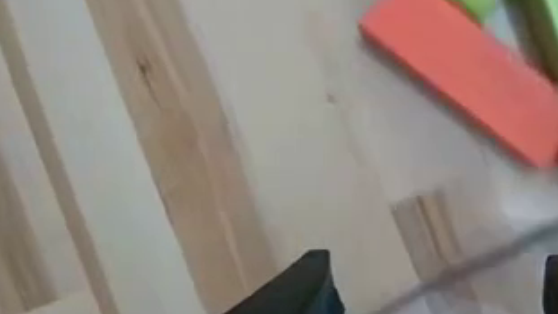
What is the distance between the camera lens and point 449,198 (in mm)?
228

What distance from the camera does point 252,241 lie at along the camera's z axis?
25.1 cm

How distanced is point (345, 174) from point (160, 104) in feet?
0.28

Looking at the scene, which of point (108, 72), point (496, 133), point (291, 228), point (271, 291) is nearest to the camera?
point (271, 291)

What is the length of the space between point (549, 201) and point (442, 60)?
72mm

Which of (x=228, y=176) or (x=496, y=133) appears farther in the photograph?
(x=228, y=176)

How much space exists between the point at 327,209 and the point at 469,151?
63 mm

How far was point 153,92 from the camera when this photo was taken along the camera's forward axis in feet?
0.86

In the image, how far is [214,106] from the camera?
0.837 feet

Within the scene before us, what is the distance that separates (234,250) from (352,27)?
106mm

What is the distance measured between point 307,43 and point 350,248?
8.7cm

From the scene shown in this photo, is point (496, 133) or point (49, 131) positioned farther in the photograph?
point (49, 131)

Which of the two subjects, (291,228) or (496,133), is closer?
(496,133)

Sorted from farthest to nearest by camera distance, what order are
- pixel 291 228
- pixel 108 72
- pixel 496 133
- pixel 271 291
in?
pixel 108 72
pixel 291 228
pixel 496 133
pixel 271 291

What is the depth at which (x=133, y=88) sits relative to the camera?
10.43 inches

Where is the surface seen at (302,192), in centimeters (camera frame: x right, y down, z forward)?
(1.1, 1.5, 24.5)

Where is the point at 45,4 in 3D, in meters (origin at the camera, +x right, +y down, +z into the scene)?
(-0.098, -0.066, 0.276)

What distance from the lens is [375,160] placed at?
0.776ft

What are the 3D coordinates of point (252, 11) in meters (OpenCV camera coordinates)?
(-0.010, -0.061, 0.251)

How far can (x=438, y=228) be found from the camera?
23.0 cm

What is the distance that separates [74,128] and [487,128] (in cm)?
17.6

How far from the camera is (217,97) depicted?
255mm

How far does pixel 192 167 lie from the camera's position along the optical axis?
258mm
